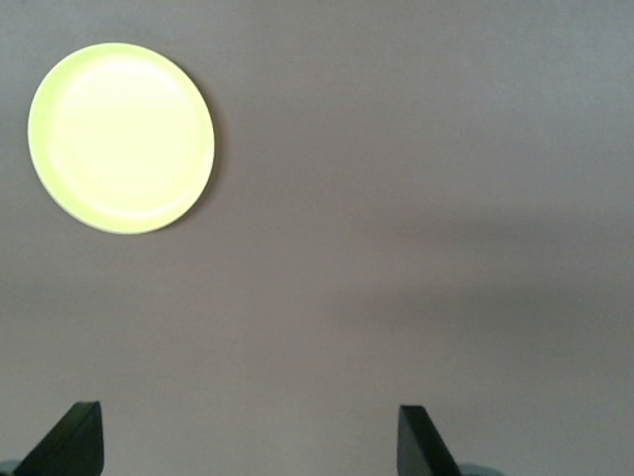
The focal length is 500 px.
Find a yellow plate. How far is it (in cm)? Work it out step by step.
Position in the image: (120, 121)
Edge pixels: (121, 43), (121, 233)
Span in pixels = 233 − 43 = 190 px
True span ≈ 18.7 cm
Depth = focal length × true span ÷ span in pixels = 500 × 18.7 ÷ 190 = 49.2 cm
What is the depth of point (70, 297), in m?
0.55
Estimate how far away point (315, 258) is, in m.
0.54
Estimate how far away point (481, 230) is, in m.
0.53
